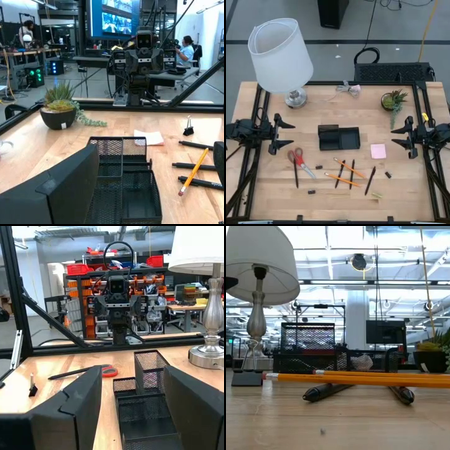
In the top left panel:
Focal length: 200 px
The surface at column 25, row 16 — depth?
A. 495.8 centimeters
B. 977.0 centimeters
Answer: A. 495.8 centimeters
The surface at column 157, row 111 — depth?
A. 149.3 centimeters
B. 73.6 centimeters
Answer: B. 73.6 centimeters
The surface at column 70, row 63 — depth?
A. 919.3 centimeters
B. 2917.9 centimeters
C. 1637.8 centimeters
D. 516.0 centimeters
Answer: D. 516.0 centimeters
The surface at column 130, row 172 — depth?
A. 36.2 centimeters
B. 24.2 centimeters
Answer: A. 36.2 centimeters
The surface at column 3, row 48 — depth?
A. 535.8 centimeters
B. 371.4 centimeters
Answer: B. 371.4 centimeters
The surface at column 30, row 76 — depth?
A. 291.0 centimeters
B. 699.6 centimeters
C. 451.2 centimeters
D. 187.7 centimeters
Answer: C. 451.2 centimeters
